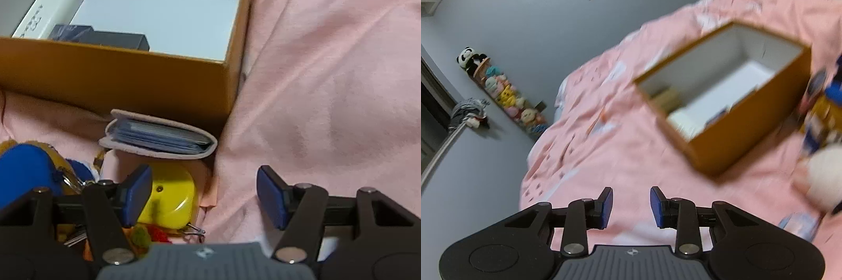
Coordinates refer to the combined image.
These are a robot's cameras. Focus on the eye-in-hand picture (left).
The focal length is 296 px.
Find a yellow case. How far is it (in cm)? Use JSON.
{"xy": [171, 202], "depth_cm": 18.3}
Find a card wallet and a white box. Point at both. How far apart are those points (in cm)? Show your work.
Card wallet: at (160, 139), depth ≈ 18.0 cm
White box: at (47, 12), depth ≈ 32.6 cm
Offset across the image ≈ 22.2 cm
Depth offset = 32.6 - 18.0 = 14.6 cm
Total distance = √(offset across the image² + depth offset²) = √(22.2² + 14.6²) = 26.6 cm
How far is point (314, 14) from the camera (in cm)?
21.0
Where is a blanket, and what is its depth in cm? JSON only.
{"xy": [368, 73], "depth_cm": 15.7}
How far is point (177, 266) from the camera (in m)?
0.05
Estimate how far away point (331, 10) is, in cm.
20.2
